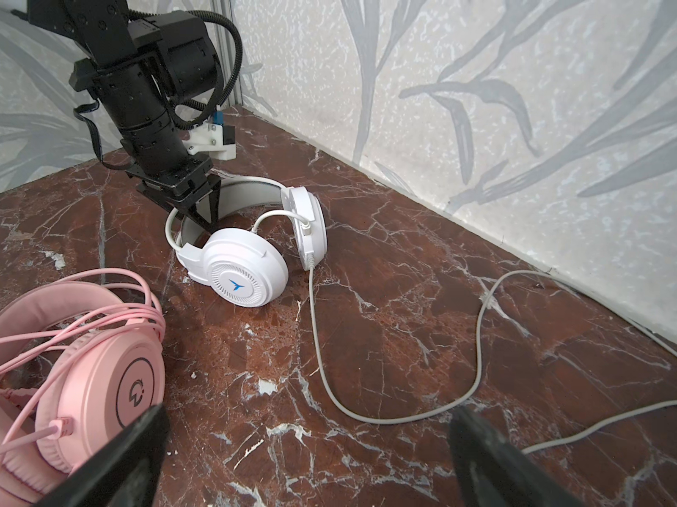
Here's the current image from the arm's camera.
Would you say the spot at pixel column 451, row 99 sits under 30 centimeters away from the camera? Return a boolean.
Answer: false
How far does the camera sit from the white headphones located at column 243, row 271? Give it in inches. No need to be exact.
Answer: That's 11 inches.
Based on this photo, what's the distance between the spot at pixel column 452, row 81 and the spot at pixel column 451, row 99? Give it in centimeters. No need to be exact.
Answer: About 2 centimeters apart.
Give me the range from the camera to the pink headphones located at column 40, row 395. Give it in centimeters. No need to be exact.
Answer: 16 centimeters from the camera.
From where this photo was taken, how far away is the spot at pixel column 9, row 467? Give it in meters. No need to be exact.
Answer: It's roughly 0.16 meters from the lens.
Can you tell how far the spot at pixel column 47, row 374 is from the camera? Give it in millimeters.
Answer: 264 millimeters, roughly.
